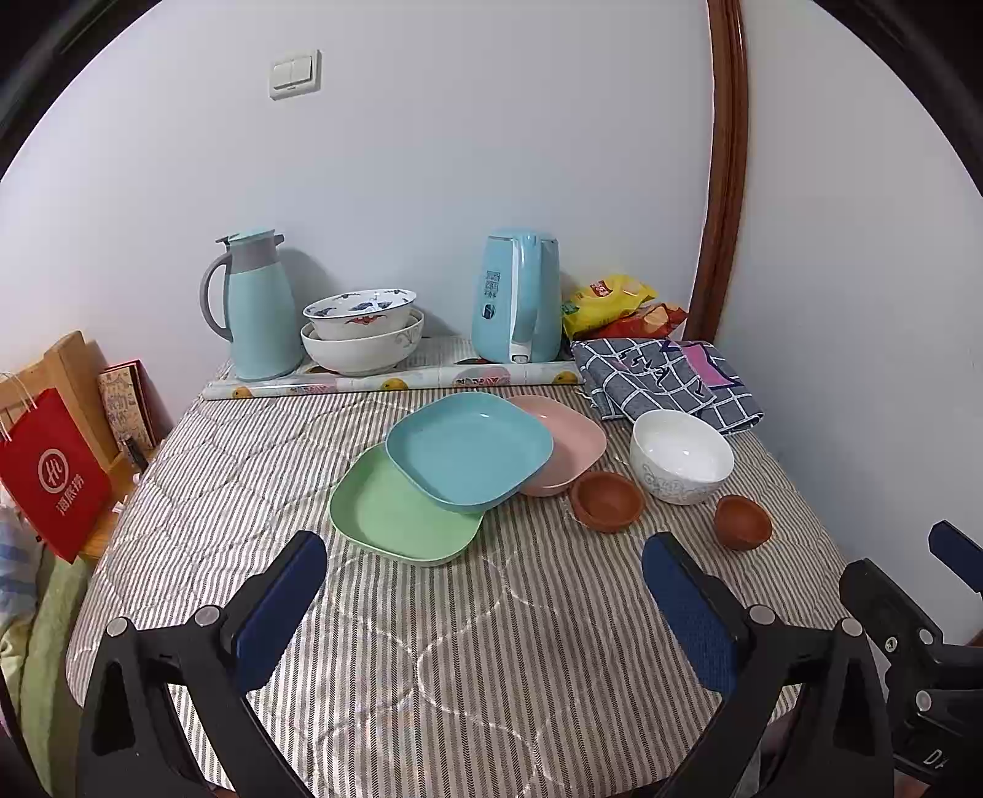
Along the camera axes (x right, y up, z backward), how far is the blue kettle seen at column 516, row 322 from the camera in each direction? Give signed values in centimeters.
(4.2, 13.9, -49.0)
